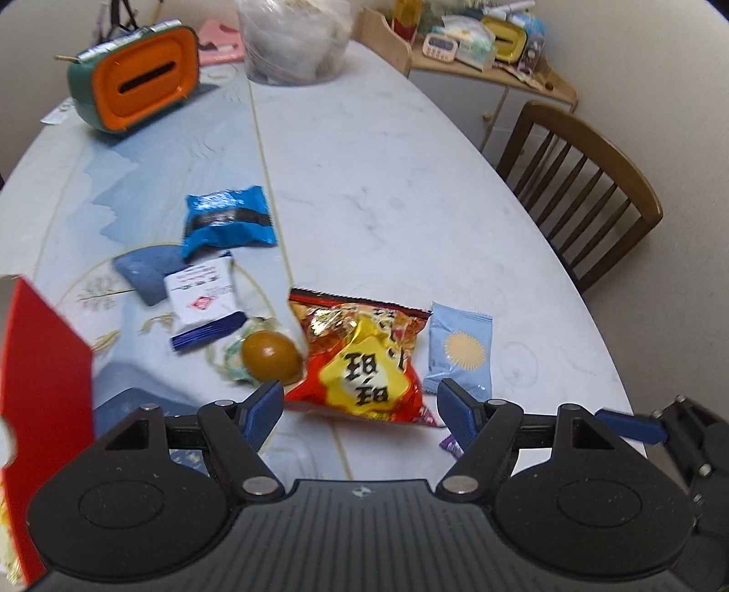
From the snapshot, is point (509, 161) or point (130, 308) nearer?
point (130, 308)

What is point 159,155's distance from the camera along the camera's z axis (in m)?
0.362

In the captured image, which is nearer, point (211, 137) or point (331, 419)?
point (331, 419)

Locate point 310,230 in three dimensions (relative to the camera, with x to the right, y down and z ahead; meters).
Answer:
(-0.047, -0.071, 0.323)

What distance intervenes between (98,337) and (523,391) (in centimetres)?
37.1

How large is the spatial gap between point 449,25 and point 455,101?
0.753 ft

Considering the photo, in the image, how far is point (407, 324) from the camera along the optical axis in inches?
9.06

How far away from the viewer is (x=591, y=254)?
784mm

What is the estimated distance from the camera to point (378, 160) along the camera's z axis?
403 mm

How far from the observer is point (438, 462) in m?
0.226

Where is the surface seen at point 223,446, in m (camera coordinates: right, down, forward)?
(-0.034, 0.035, 0.075)

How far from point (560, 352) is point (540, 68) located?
3.237 feet

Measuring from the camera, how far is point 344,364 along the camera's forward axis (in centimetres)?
19.5

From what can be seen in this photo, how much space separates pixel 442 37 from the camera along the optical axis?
1.979ft

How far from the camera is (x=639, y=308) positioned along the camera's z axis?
71.6 centimetres

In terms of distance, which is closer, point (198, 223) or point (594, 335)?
point (198, 223)

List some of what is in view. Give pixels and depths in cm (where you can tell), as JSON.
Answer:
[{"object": "red box", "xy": [46, 387]}, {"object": "white packet", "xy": [202, 297], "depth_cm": 24.8}, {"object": "red bag", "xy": [364, 359], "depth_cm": 19.8}, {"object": "brown egg", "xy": [270, 359], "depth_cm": 22.2}, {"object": "pale blue packet", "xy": [459, 350], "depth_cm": 25.9}, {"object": "table", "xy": [409, 182], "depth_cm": 38.7}]

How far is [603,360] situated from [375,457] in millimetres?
263
